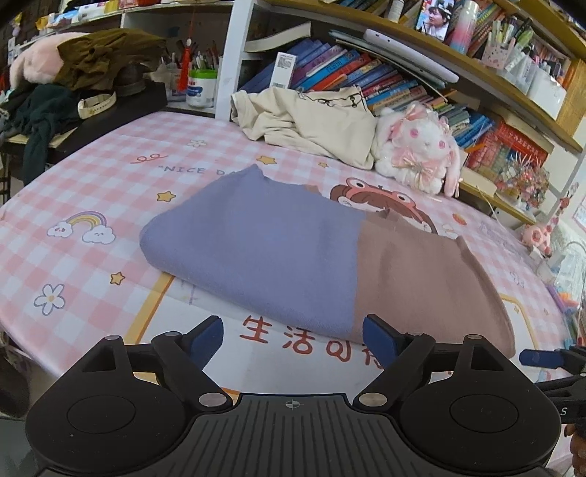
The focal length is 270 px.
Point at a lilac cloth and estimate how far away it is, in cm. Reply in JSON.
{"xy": [271, 247], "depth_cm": 25.7}
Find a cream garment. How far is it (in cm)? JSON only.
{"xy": [292, 120], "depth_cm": 51.7}
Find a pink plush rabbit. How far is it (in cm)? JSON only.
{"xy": [416, 149], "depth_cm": 47.4}
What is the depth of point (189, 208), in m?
0.249
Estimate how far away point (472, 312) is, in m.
0.246
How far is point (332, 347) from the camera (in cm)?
22.5
